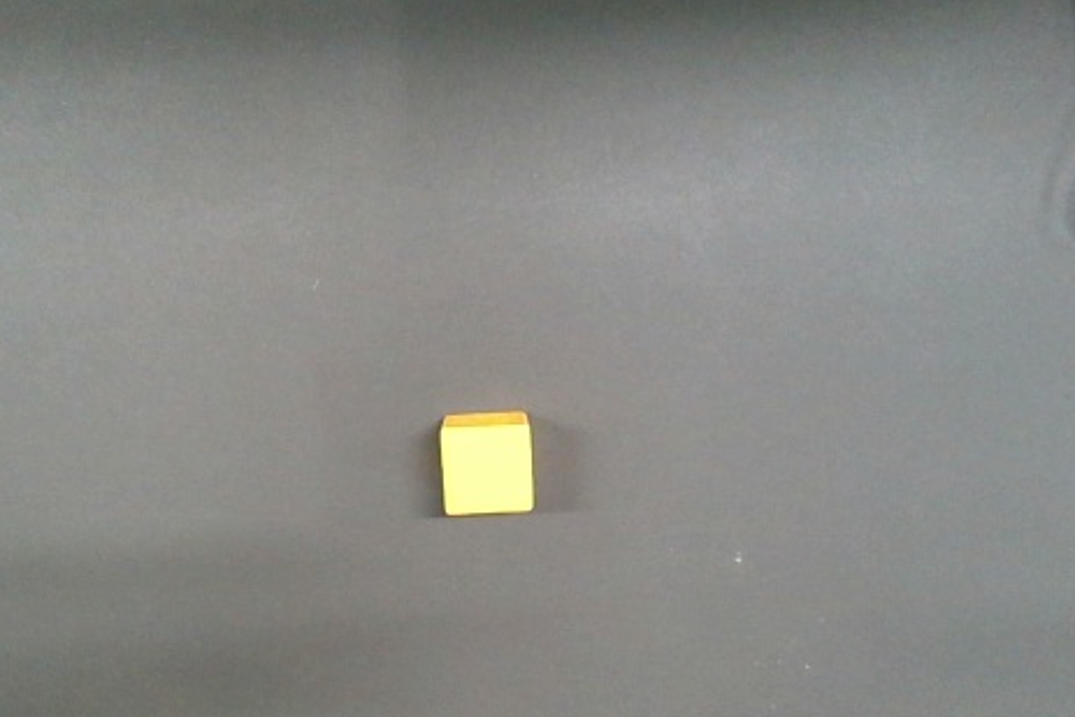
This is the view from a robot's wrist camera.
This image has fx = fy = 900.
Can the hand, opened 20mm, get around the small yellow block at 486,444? No.
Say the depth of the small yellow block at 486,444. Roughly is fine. 50cm.
